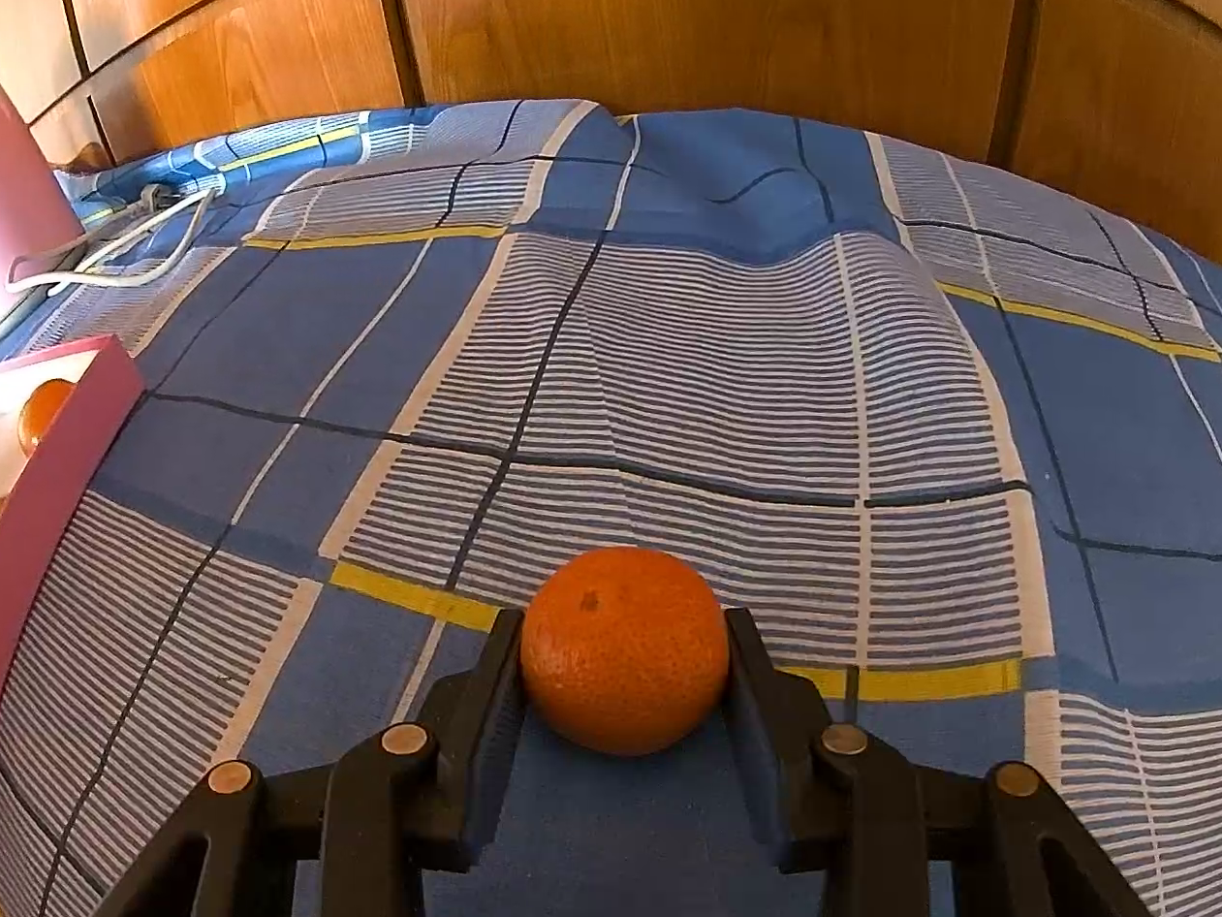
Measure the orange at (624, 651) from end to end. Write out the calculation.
Real size: about 3.6 cm
Endpoints: (520, 651), (728, 651)
Apparent size = 728 - 520 = 208 px
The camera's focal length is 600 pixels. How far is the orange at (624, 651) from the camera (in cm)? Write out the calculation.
Distance from the camera = focal length * real size / apparent size = 600 * 3.6 / 208 = 10.4 cm
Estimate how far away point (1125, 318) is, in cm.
18.6
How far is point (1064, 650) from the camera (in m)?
0.10
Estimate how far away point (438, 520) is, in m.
0.15
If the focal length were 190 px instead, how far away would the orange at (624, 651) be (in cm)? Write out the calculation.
Distance from the camera = focal length * real size / apparent size = 190 * 3.6 / 208 = 3.3 cm
